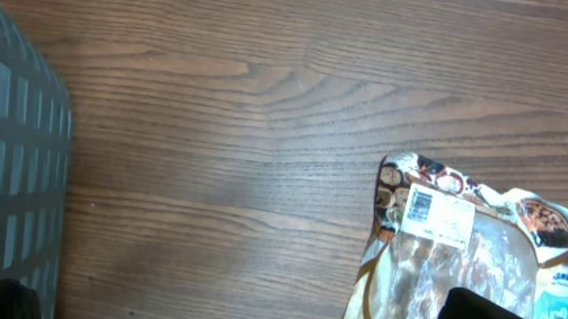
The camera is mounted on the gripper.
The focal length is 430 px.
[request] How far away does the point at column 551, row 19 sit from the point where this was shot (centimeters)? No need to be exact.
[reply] The depth is 41 centimeters.
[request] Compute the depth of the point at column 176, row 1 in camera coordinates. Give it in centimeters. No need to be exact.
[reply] Roughly 36 centimeters.
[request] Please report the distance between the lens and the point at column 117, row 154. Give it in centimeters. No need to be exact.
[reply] Around 34 centimeters.
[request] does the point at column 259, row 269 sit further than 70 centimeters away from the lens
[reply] Nope.
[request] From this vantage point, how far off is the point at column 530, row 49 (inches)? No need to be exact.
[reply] 16 inches or so.
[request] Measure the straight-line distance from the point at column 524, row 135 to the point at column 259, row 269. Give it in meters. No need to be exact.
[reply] Best guess: 0.26 meters.
